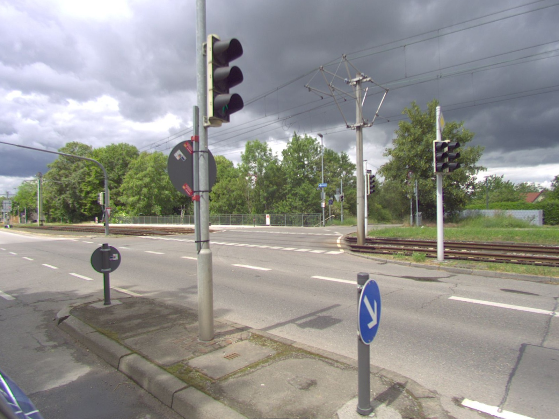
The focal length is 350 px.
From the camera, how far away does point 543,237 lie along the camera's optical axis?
607 inches

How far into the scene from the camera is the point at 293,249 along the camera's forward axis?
14.4m

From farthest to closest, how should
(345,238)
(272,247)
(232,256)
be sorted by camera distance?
1. (345,238)
2. (272,247)
3. (232,256)

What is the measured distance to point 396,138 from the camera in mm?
29113

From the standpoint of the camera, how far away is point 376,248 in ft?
52.7

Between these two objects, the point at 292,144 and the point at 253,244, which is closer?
the point at 253,244

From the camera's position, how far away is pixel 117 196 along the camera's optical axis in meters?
74.9

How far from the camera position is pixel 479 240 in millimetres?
16168

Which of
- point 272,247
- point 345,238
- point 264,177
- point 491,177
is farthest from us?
point 491,177

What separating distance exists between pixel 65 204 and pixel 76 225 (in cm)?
584

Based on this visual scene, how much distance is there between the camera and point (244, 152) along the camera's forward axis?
40174 millimetres

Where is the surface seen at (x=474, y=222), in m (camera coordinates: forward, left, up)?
(24.48, -13.73, -0.90)

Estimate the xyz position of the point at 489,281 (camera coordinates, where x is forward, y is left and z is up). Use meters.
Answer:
(7.63, -4.61, -1.54)

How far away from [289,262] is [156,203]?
5509cm

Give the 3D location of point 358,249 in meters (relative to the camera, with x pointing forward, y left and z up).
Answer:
(14.39, -3.26, -1.63)

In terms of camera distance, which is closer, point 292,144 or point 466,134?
point 466,134

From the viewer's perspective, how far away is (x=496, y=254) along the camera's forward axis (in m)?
12.0

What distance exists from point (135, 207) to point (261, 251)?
5323 cm

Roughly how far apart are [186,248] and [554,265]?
1443 cm

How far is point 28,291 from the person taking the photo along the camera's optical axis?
8014 millimetres

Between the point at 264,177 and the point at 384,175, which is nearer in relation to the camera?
the point at 384,175

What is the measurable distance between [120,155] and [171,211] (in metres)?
24.3

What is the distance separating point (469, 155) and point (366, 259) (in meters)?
19.2
